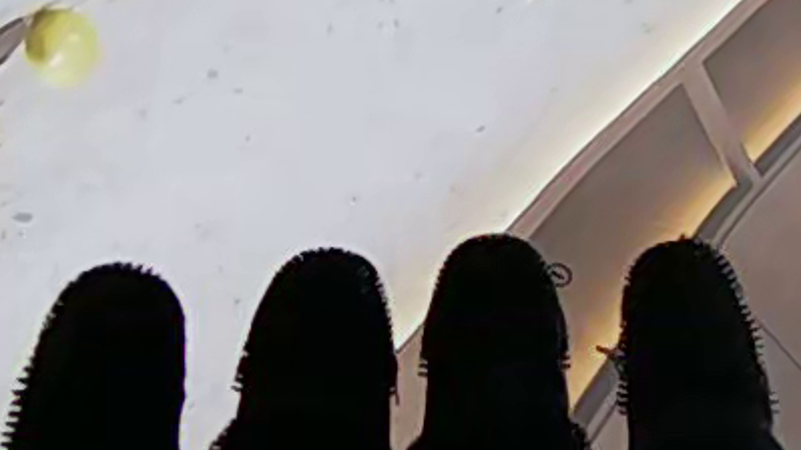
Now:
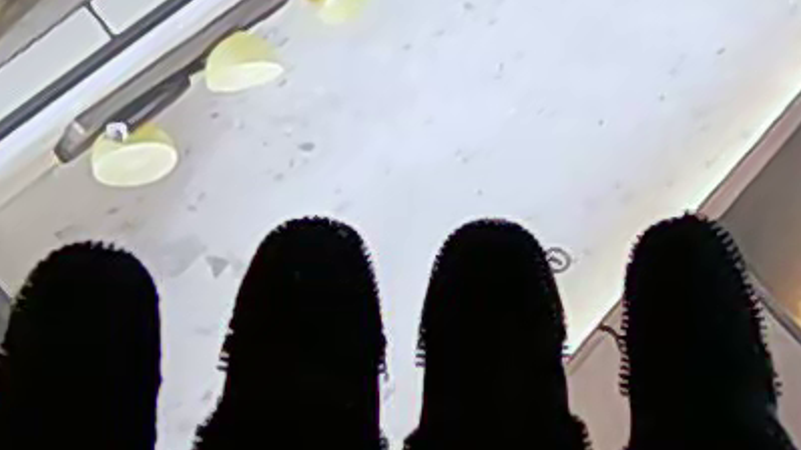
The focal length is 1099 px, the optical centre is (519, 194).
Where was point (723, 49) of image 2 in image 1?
[481, 127]
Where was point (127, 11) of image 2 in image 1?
out of view
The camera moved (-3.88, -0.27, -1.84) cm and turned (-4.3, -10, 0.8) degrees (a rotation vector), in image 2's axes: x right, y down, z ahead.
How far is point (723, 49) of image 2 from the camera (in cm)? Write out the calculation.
In image 1: (481, 127)
Lens distortion: small
Corrected for the turn = (481, 127) rotated by (4.3, 10, -0.8) degrees = (673, 42)
Parallax in x = 673 - 723 = -50 px
Pixels from centre = 673 - 519 = 154 px
Depth = (focal length * move right - pixels from centre * move ahead) / parallax = (1099 * (-3.88) - 154 * (-1.84)) / (-50) = (-4264.12 - (-283.36)) / (-50) = -3980.76 / (-50) = 79.6 cm
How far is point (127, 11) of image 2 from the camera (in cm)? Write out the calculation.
In image 1: out of view, so can't triangulate
Estimated depth: about 59.0 cm
